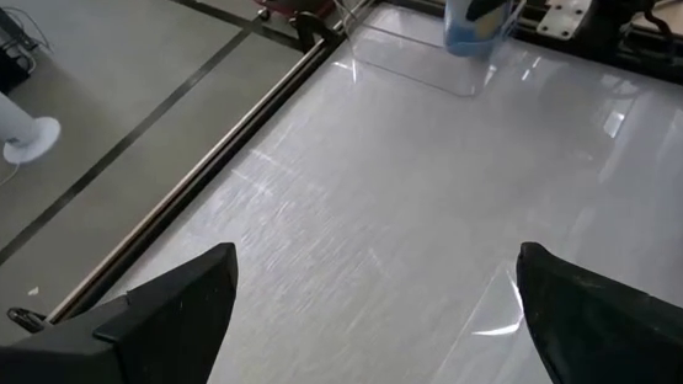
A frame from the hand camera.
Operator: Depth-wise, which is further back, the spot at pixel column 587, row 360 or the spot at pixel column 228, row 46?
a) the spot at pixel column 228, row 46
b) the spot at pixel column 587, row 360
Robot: a) the spot at pixel column 228, row 46
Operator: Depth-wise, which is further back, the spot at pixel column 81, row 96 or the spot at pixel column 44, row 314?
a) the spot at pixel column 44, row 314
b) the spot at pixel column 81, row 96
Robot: b) the spot at pixel column 81, row 96
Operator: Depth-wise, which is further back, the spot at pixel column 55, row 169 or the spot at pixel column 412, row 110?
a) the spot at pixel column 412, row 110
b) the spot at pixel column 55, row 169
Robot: b) the spot at pixel column 55, row 169
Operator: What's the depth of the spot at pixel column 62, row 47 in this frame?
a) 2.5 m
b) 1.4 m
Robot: a) 2.5 m
